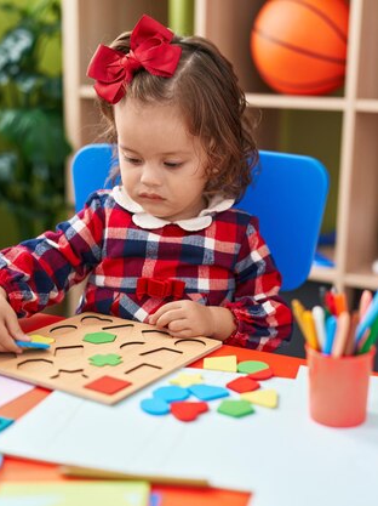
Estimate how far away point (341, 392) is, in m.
0.58
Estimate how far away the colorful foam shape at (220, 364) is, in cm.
69.3
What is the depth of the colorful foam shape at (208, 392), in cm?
62.5
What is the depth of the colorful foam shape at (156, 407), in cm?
59.5
